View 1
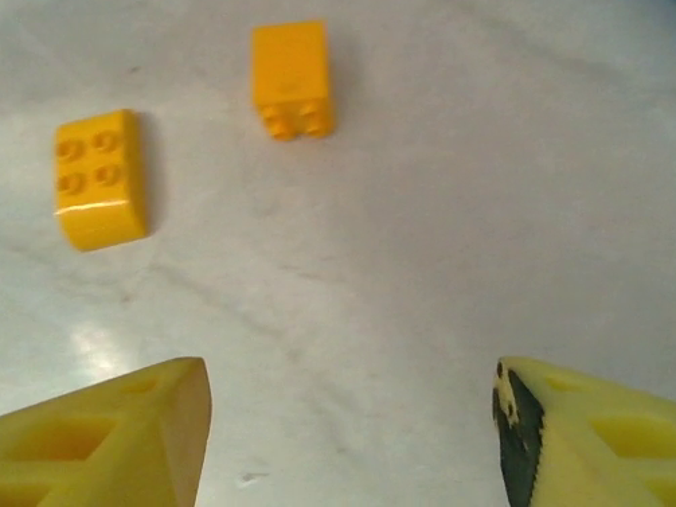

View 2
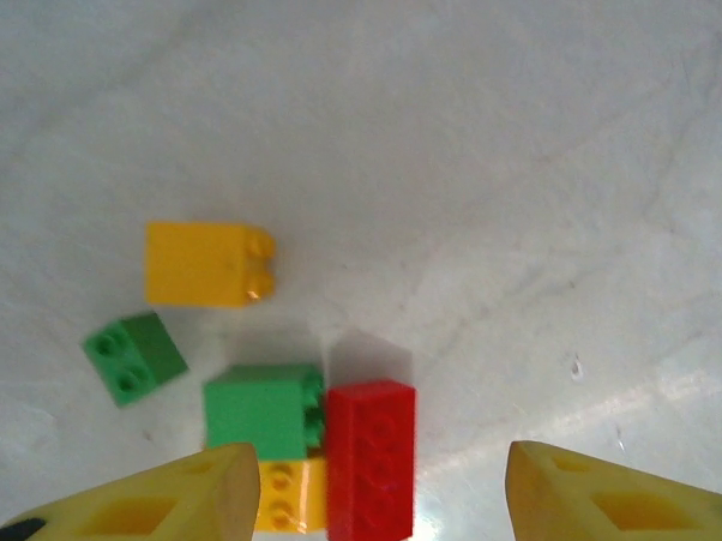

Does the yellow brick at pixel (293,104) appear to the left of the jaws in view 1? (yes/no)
yes

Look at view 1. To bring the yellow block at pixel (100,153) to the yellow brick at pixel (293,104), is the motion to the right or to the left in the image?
right

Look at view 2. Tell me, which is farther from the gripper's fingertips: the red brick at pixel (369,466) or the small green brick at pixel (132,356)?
small green brick

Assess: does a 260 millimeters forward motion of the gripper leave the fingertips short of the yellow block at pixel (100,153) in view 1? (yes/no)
no

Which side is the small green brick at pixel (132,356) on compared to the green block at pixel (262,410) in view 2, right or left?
left

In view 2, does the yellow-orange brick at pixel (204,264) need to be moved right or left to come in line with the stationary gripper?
right

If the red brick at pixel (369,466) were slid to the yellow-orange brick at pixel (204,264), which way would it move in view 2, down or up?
up

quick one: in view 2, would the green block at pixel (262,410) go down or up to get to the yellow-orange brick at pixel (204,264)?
up

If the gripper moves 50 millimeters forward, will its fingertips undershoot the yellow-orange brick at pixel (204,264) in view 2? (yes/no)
yes

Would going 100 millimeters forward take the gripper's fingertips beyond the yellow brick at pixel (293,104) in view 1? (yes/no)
no

